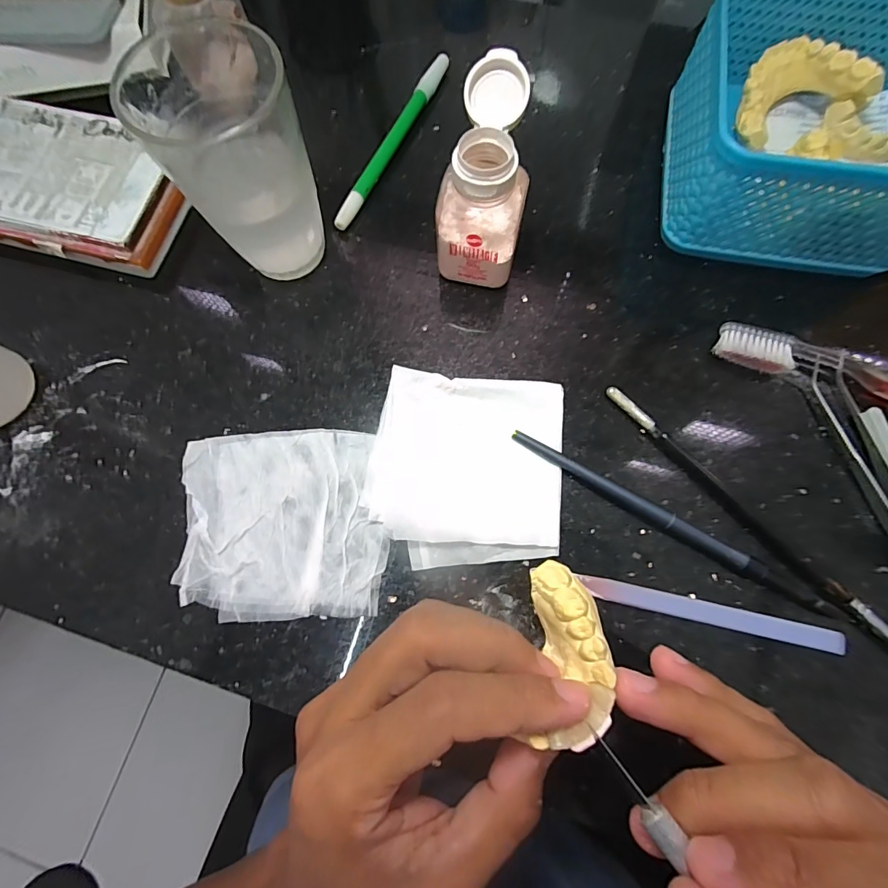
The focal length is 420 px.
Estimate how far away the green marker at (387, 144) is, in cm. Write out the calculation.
Edges: (447, 55), (337, 230)
Real size across the line of sight ≈ 13.1 cm
Size in pixels = √((447 - 337)² + (230 - 55)²) = 207 px
Depth = focal length × real size / size in pixels = 420 × 13.1 / 207 = 26.6 cm
